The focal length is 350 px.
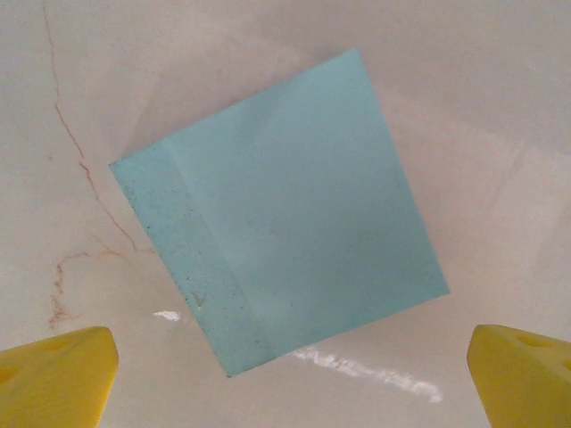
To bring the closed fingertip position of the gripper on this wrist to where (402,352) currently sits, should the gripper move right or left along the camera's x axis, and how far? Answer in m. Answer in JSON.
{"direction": "right", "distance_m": 0.040}

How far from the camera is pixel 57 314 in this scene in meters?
0.113

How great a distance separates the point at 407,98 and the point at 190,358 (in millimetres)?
111

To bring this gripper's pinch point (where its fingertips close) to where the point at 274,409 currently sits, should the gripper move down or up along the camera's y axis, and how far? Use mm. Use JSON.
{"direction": "down", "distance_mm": 37}

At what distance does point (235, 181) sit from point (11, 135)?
69 millimetres

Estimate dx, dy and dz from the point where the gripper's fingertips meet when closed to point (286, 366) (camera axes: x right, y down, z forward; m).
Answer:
(-0.001, 0.019, 0.030)

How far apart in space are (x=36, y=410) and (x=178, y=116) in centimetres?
7.7

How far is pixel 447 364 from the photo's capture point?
125 millimetres

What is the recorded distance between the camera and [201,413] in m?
0.126

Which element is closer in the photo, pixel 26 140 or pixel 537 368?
pixel 537 368

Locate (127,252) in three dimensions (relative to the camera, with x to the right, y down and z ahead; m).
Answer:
(-0.050, 0.013, 0.109)

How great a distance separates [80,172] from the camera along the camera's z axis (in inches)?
4.16

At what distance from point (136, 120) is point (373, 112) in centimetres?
6.8

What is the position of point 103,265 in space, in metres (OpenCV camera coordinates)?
(-0.058, 0.017, 0.110)

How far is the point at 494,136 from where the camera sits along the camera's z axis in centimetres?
10.7

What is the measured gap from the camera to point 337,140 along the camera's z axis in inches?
3.68

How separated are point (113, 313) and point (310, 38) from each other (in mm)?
105

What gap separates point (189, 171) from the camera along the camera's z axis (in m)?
0.095

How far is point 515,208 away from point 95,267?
0.445ft

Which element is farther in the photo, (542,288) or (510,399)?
(542,288)

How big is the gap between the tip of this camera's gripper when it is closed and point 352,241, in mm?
32

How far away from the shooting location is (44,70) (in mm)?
99

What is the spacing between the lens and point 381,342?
0.122m

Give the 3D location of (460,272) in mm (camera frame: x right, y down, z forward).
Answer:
(59, 20, 117)
